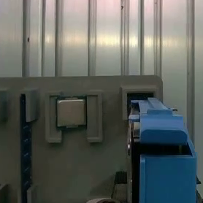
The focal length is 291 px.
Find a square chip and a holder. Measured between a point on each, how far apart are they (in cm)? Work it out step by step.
Square chip: at (71, 111), depth ≈ 33.1 cm
Holder: at (71, 179), depth ≈ 33.8 cm
Difference in the image plane ≈ 8.1 cm
Depth difference = 33.8 - 33.1 = 0.7 cm
Straight-line distance = sqrt(difference in the image plane^2 + depth difference^2) = sqrt(8.1^2 + 0.7^2) = 8.1 cm
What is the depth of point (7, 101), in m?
0.34
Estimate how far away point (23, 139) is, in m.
0.32
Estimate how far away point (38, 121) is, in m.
0.34
